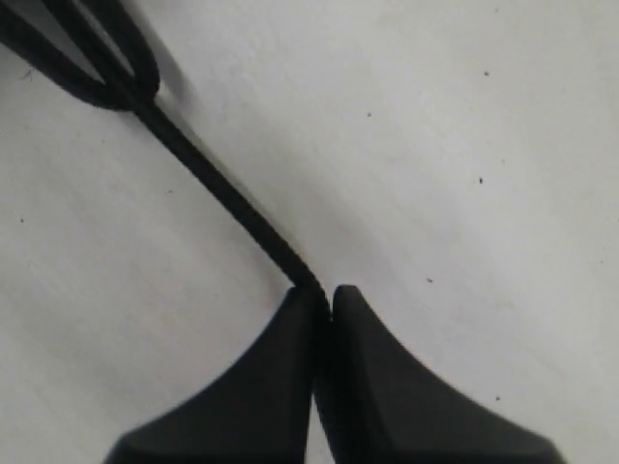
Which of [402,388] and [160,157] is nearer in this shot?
[402,388]

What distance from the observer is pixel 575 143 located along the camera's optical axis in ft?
0.508

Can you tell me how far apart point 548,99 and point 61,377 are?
0.177 meters

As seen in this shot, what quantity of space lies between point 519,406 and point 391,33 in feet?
0.433

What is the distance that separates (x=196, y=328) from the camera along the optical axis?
0.152m

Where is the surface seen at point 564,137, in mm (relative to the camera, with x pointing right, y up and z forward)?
(82, 24, 154)

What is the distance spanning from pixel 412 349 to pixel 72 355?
0.109 m

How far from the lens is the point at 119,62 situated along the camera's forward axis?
0.154 meters

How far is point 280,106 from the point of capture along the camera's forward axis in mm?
145

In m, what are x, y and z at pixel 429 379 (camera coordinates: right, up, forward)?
(0.019, -0.026, 0.075)

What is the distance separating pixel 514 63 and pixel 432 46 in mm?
26

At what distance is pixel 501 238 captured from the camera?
157mm

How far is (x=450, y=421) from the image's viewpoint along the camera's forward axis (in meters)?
0.061

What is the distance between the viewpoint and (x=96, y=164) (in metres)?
0.143

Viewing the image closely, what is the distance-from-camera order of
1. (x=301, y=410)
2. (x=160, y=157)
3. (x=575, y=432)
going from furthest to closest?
(x=575, y=432) > (x=160, y=157) > (x=301, y=410)

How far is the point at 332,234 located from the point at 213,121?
0.166ft

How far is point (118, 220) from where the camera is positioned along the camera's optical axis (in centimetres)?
14.5

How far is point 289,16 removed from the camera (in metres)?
0.142

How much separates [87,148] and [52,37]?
0.148ft

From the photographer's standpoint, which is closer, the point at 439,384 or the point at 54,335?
the point at 439,384

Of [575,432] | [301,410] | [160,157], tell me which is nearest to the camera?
[301,410]

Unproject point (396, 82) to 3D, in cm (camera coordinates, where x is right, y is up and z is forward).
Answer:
(2.7, 4.0, 14.7)
